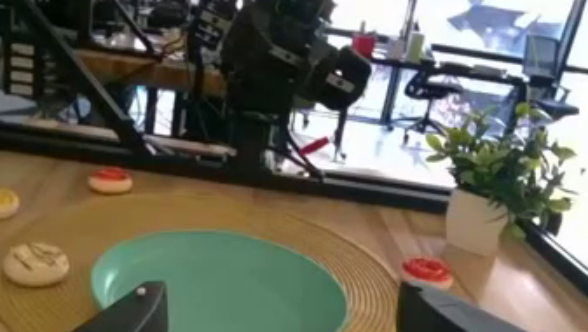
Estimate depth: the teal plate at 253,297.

about 47.2 centimeters

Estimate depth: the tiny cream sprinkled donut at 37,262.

about 45.7 centimeters

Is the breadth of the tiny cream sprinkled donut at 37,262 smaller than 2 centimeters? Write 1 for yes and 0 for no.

0

